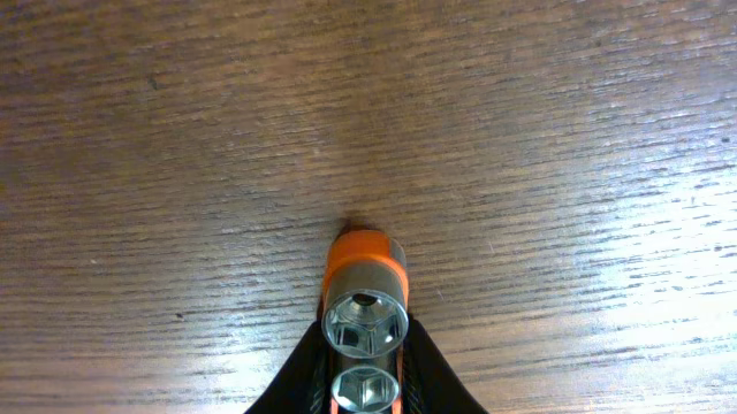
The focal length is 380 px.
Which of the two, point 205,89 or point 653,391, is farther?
point 653,391

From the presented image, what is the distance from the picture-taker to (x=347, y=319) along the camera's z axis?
72 mm

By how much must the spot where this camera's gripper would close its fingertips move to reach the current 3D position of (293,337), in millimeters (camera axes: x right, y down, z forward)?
(-19, 0, 2)

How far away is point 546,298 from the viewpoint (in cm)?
9.0

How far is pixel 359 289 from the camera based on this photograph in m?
0.070

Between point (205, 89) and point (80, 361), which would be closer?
point (205, 89)

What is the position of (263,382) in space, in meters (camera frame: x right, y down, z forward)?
(-0.030, 0.049, 0.104)

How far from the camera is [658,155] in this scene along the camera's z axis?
75 millimetres

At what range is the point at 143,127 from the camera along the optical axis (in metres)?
0.076

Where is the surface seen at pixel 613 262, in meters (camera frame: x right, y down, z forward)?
(0.056, 0.013, 0.085)

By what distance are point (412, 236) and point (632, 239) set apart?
4.9 cm

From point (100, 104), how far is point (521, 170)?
0.087 m

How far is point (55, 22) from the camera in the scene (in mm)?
69

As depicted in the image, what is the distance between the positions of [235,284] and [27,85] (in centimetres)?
5.9

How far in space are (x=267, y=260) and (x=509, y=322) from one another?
6.1 centimetres

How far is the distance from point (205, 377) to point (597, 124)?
0.116m

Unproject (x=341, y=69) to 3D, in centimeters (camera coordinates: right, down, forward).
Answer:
(-0.5, -2.6, 7.1)

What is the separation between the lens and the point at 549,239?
3.29 inches

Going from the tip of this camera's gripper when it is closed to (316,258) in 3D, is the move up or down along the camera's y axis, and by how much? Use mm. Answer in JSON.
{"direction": "up", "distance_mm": 22}

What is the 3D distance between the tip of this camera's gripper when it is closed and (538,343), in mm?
44

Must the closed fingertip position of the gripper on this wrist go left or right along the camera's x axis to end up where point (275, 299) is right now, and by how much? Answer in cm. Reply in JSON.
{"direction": "left", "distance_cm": 2.2}

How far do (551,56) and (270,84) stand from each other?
0.053 metres

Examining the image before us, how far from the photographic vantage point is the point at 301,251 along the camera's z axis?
87mm

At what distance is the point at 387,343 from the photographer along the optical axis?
0.233ft
